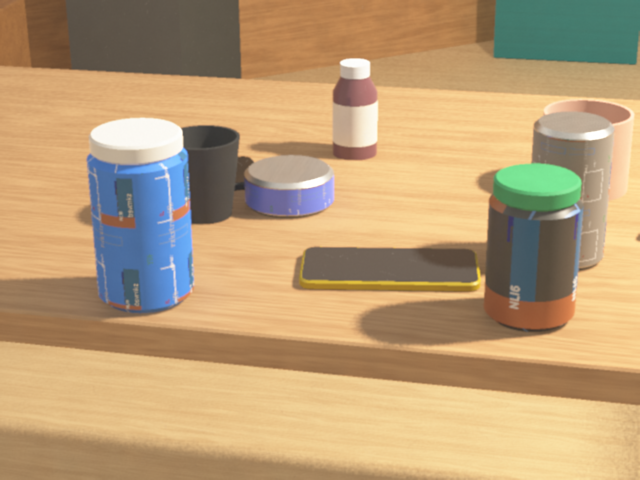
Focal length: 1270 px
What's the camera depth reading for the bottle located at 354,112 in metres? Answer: The camera is 1.30 meters from the bottle located at 354,112.
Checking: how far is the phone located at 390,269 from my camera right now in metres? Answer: The camera is 1.06 meters from the phone located at 390,269.
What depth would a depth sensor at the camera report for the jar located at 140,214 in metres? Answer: 0.96 meters, roughly.
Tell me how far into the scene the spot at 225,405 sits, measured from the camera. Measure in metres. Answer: The depth is 2.14 meters.
